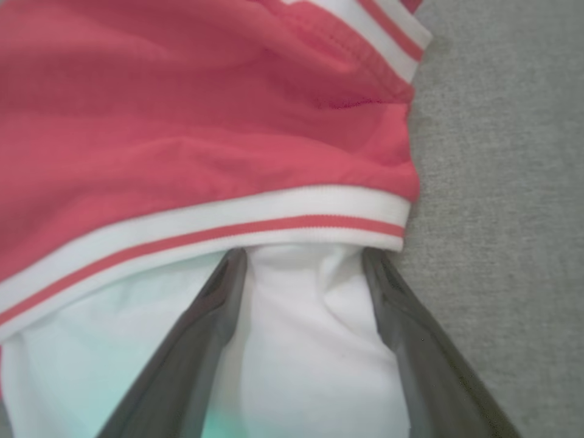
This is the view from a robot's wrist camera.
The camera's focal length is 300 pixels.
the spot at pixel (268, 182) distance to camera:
98 millimeters.
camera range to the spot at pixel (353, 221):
91 millimeters.
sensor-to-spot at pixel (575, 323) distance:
88 millimeters.
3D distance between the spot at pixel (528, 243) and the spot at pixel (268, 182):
92 millimeters.
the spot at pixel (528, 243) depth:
98 millimeters.
